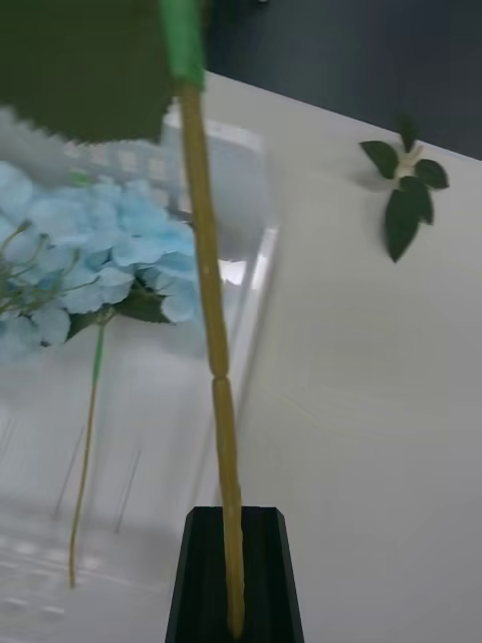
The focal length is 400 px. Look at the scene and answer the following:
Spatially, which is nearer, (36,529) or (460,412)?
(36,529)

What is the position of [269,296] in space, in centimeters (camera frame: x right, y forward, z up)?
(3.0, 38.4, 2.4)

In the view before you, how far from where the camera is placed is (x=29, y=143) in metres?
0.325

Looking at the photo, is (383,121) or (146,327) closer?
(146,327)

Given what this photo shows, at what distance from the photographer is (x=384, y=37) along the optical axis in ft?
4.704

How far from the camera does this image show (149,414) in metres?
0.340

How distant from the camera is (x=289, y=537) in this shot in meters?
0.336

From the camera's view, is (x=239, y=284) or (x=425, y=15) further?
(x=425, y=15)

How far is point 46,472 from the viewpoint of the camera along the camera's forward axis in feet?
1.053

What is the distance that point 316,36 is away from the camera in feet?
4.628

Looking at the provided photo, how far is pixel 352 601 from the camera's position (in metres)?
0.329

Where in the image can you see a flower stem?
(214, 356)

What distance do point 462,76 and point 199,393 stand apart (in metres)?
1.680

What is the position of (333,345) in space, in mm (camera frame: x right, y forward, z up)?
(91, 379, -22)

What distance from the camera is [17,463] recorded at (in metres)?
0.320

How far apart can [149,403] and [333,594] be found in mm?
225

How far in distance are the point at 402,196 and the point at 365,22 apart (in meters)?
1.449

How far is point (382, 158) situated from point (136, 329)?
0.301 m
